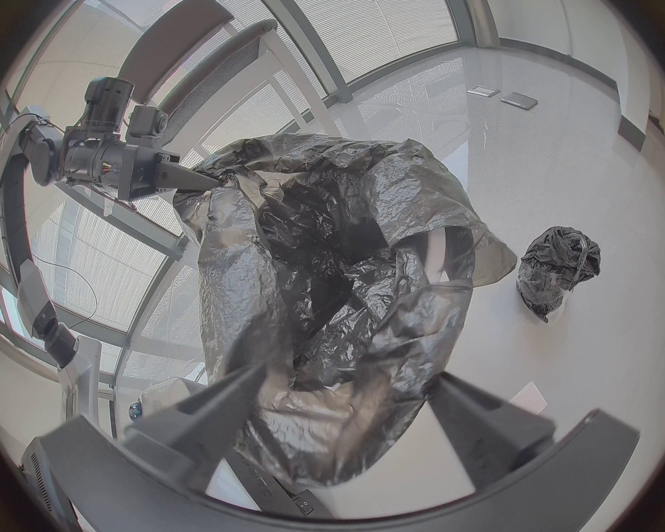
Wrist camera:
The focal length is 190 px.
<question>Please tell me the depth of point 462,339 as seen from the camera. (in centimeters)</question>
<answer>25 centimeters</answer>
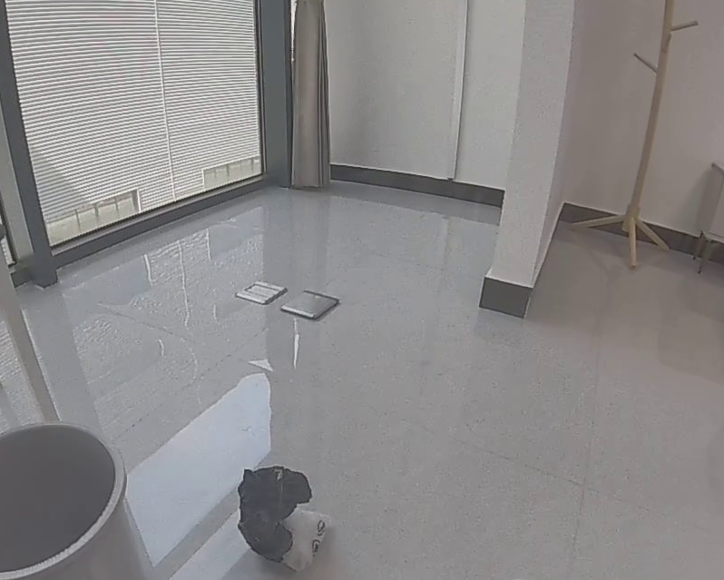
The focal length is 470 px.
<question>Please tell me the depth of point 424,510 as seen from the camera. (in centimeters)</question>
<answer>70 centimeters</answer>
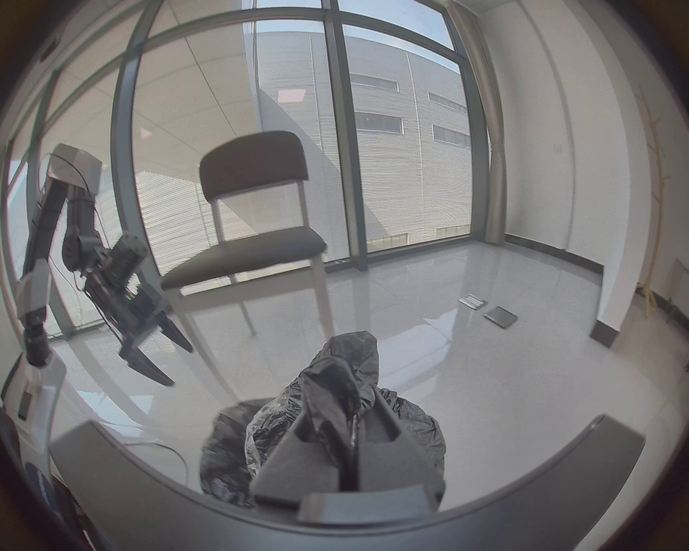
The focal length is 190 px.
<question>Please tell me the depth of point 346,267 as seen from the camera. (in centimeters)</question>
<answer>136 centimeters</answer>
